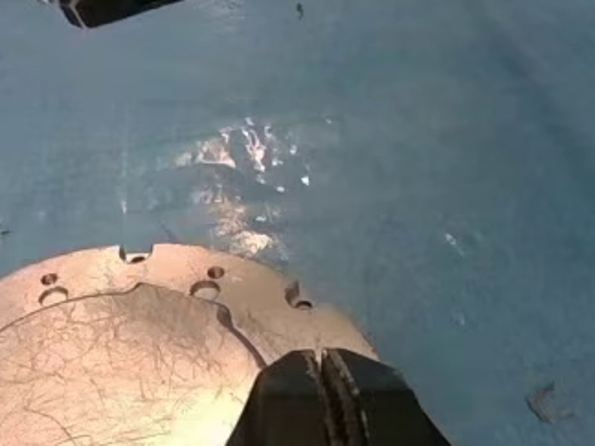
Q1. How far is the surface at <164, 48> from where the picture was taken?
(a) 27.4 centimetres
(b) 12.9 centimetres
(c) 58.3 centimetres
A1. a

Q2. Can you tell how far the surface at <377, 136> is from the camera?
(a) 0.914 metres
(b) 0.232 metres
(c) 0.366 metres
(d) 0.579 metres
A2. b

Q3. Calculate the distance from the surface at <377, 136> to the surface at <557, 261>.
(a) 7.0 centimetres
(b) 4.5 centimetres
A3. a

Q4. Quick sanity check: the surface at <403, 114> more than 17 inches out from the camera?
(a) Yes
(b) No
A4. b

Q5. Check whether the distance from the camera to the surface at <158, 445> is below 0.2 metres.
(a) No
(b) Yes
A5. b

